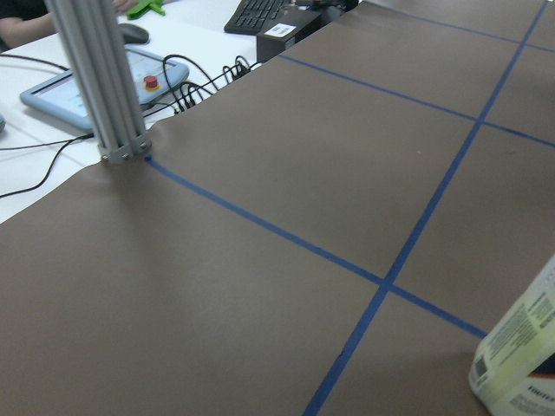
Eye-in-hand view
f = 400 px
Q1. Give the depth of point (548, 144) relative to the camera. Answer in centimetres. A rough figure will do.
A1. about 54 centimetres

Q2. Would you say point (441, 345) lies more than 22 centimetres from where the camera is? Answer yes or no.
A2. yes

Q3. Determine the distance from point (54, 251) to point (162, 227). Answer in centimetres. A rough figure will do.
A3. about 11 centimetres

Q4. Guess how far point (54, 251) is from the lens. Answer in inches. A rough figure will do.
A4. about 17 inches

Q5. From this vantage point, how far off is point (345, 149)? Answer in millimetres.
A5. about 516 millimetres

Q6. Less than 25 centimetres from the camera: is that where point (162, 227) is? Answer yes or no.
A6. no

